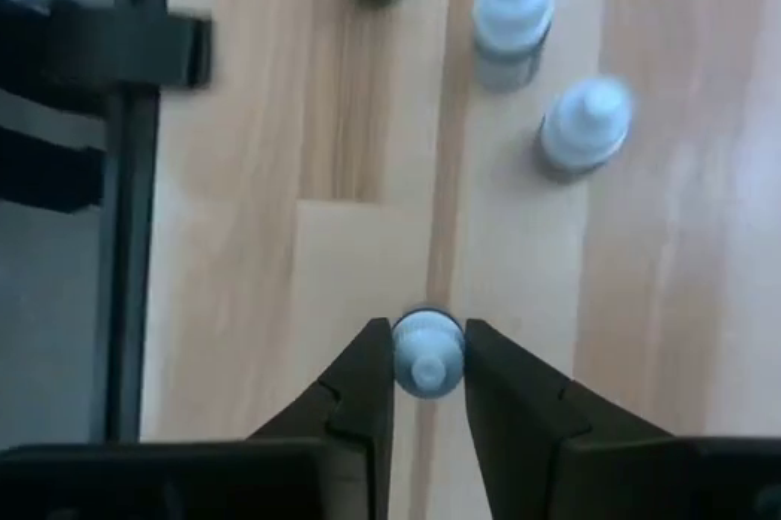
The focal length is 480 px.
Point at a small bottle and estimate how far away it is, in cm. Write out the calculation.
Location: (513, 14)
Endpoints: (474, 37), (544, 37)
Size in pixels = 544 - 474 = 70 px
True size ≈ 1.6 cm
Depth = focal length * true size / size in pixels = 480 * 1.6 / 70 = 11.0 cm
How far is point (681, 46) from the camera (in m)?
0.132
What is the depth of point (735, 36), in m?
0.129
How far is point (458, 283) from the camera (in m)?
0.146
